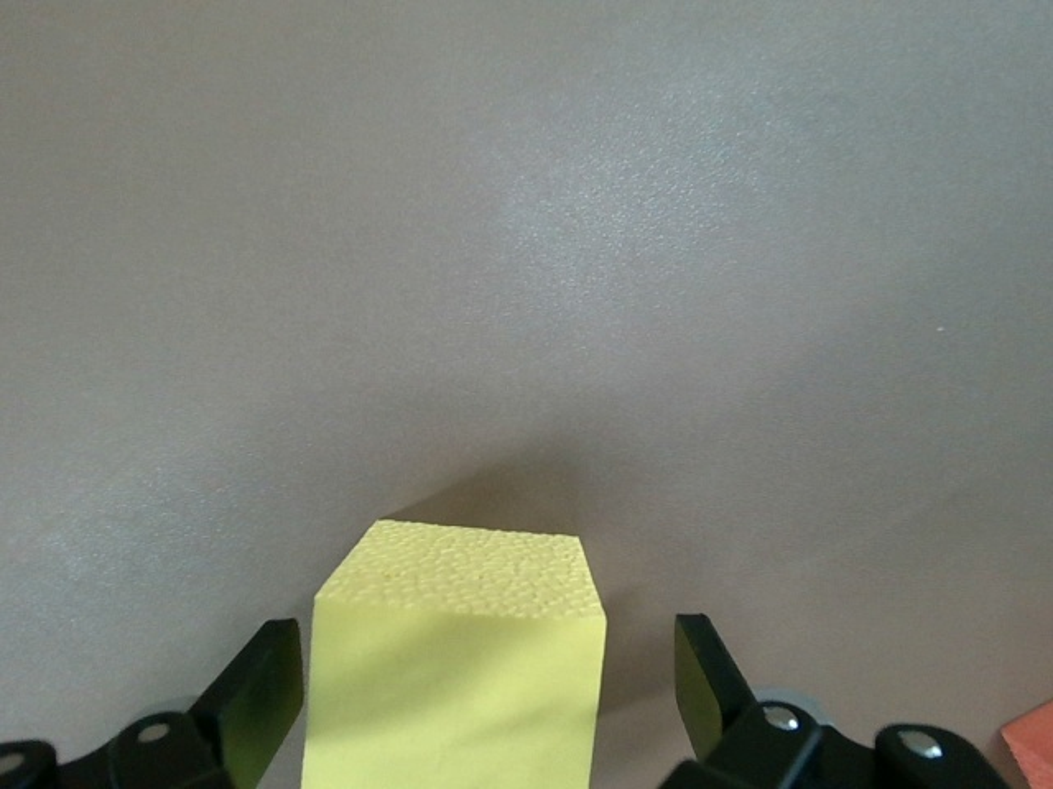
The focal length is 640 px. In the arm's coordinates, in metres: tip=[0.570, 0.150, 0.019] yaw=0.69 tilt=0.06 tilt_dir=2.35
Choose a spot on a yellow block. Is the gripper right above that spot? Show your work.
Yellow block: pixel (458, 636)
Going straight down, the gripper lands at: (488, 628)
Error right in the image ≈ -0.004 m
Error up in the image ≈ 0.015 m
Image right, in the arm's axes = (cos(yaw), sin(yaw)) = (cos(0.69), sin(0.69)) = (0.771, 0.637)
Image up, in the arm's axes = (-sin(yaw), cos(yaw)) = (-0.637, 0.771)
Move = error right * image right + error up * image up = -0.004 * (0.771, 0.637) + 0.015 * (-0.637, 0.771) = (-0.013, 0.009) m
New position = tip + move = (0.570, 0.150) + (-0.013, 0.009) = (0.557, 0.159) m
Distance to move = sqrt((-0.013)^2 + 0.009^2) = 0.016 m
Lined up (within 0.02 m)? 0.016 < 0.02, so yes
